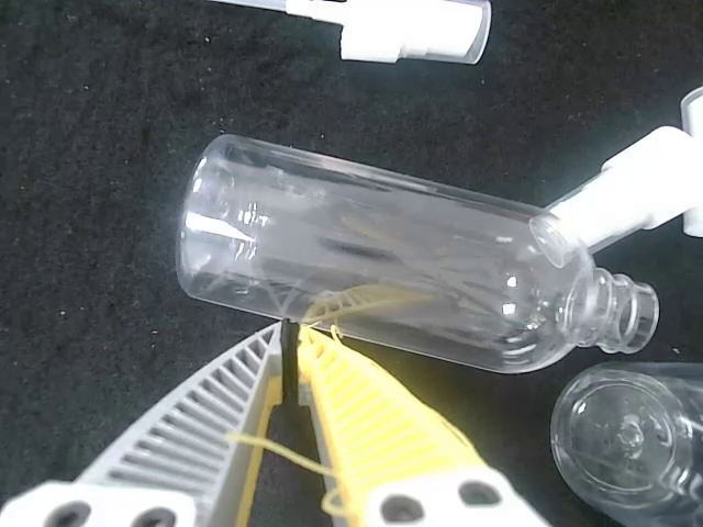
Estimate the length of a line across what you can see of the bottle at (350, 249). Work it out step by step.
Real span ≈ 11.9 cm
Edge pixels: (184, 208), (655, 324)
Apparent span = √((655 - 184)² + (324 - 208)²) = 485 px
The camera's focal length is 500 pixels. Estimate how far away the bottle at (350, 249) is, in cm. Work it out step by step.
Distance = focal length · real span / apparent span = 500 · 11.9 / 485 = 12.3 cm
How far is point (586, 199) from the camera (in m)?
0.141
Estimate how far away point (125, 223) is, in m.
0.163
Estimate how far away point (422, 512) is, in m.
0.069
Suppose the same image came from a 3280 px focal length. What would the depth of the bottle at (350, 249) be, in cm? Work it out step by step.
Distance = focal length · real span / apparent span = 3280 · 11.9 / 485 = 80.5 cm
